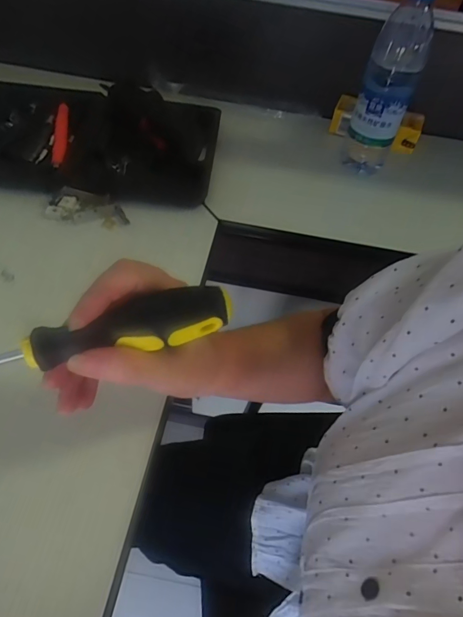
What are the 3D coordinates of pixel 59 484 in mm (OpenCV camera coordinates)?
(-127, 130, 307)

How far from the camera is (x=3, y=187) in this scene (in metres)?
0.493

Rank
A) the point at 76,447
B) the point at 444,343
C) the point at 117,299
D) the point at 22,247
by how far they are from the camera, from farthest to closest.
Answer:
the point at 22,247 → the point at 76,447 → the point at 444,343 → the point at 117,299

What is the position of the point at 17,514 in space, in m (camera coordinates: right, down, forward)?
(-0.151, 0.145, 0.295)

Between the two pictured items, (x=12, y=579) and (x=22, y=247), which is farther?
(x=22, y=247)

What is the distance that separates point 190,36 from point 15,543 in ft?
2.055

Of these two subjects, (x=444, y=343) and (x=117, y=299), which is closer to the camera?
(x=117, y=299)

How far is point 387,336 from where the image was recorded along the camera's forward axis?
284 millimetres

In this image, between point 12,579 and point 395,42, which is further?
point 395,42

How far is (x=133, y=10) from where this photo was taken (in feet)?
1.794

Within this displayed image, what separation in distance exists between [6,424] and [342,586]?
258 mm

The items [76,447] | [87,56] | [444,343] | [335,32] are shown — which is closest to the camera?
[444,343]

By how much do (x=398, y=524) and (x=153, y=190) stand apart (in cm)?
42.1

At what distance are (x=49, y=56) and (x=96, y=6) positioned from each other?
160 millimetres

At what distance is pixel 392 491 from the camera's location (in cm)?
24.6

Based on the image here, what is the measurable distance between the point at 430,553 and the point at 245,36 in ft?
2.211

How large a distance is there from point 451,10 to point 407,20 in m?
0.118

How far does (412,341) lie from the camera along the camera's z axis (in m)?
0.261

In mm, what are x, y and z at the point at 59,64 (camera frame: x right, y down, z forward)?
(-289, -409, 682)

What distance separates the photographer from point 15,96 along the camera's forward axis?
1.920ft

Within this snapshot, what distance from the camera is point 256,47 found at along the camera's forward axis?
63.5cm

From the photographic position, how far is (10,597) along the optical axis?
0.268 m

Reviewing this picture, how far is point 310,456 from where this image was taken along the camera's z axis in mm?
488
